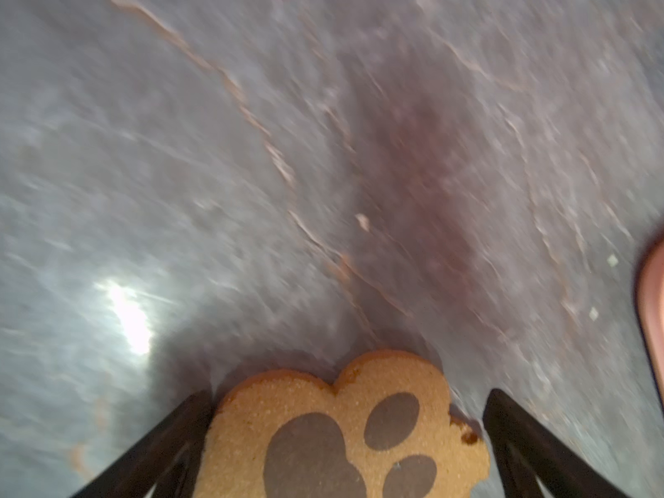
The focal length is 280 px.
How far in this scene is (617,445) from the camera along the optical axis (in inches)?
5.93

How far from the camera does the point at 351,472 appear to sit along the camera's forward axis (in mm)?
107

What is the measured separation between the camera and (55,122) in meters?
0.09

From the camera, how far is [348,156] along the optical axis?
0.11m

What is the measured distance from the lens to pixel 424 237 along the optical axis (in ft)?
0.39

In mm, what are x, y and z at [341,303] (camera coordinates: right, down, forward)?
(4, 20, 111)

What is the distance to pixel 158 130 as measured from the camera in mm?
94

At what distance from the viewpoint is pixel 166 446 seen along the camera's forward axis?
0.08 m

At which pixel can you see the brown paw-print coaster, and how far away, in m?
(340,430), 0.106 m

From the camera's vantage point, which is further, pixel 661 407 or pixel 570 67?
pixel 661 407

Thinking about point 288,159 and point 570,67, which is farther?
point 570,67

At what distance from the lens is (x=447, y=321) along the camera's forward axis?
122 mm

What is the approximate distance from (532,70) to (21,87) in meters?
0.19

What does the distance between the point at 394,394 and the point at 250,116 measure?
11.2cm

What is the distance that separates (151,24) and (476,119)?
0.12 metres

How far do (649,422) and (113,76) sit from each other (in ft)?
0.99

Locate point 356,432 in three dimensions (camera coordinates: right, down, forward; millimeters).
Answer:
(10, 65, 107)
